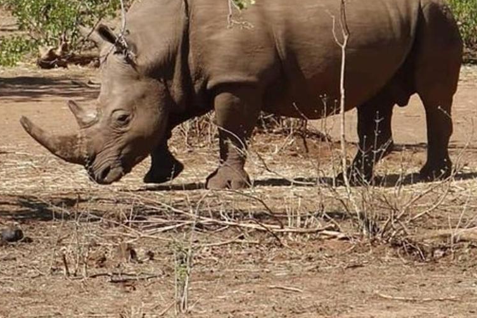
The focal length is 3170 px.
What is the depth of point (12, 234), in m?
17.484
